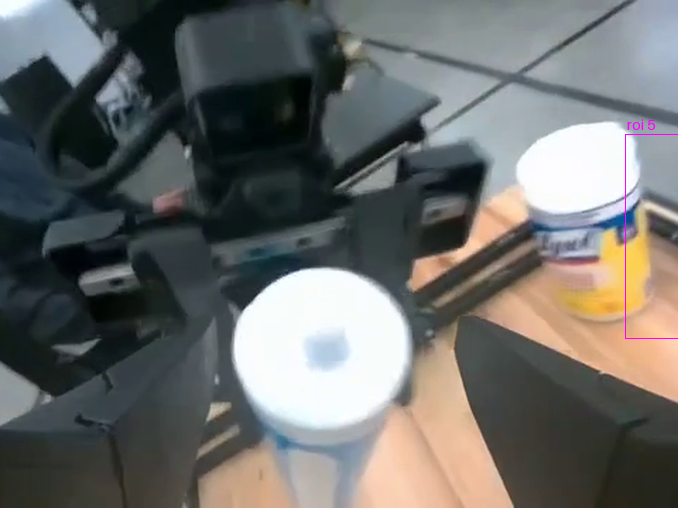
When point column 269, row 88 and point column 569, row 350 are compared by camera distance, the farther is point column 569, row 350.
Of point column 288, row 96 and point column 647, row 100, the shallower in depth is point column 288, row 96.
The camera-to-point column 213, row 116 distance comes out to 160 millimeters.
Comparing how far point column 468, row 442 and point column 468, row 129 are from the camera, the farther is point column 468, row 129.
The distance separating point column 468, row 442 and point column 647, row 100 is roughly 2141 millimeters.
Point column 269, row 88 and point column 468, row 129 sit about 2665 millimeters from each other.
